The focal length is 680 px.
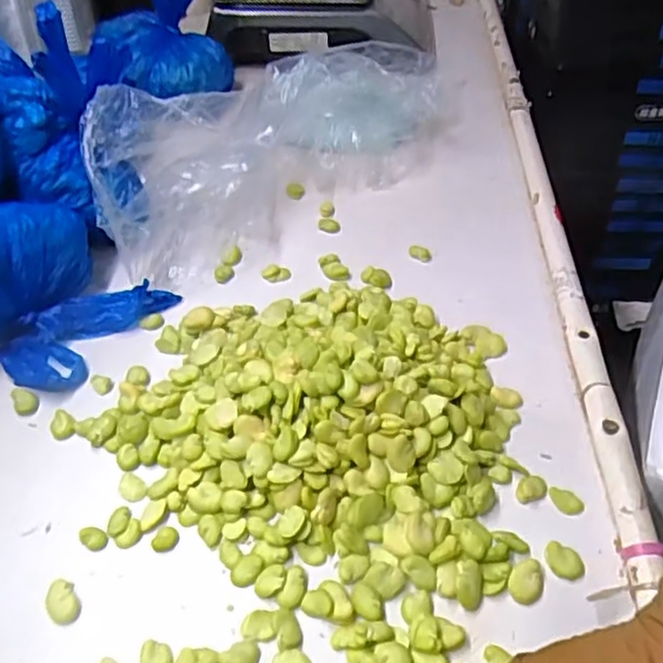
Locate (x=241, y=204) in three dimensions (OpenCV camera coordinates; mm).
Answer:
(-99, -140, 752)

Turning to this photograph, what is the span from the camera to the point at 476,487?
51.0 centimetres

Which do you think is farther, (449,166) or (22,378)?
(449,166)

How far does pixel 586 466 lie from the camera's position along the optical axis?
0.550m

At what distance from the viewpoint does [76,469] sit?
1.790 feet

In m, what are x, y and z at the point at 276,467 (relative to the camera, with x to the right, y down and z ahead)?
(-0.040, 0.100, 0.503)

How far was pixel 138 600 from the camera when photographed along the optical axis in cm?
47.0

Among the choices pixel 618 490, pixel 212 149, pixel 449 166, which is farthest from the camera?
pixel 449 166

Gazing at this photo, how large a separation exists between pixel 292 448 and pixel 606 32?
775mm

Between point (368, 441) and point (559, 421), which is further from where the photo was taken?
point (559, 421)

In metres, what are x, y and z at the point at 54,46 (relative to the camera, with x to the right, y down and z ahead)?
(-0.252, -0.259, 0.623)

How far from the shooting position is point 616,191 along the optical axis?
112.2 centimetres

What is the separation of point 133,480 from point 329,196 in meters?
0.409

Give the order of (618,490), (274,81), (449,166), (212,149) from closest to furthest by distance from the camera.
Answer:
(618,490)
(212,149)
(274,81)
(449,166)

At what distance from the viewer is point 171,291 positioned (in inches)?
26.43

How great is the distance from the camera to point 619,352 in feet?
4.369

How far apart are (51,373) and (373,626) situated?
0.340m

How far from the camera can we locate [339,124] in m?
0.798

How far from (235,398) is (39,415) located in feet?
0.589

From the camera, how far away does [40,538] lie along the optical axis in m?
0.503

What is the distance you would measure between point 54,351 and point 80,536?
18.9 cm

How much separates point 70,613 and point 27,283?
0.292m
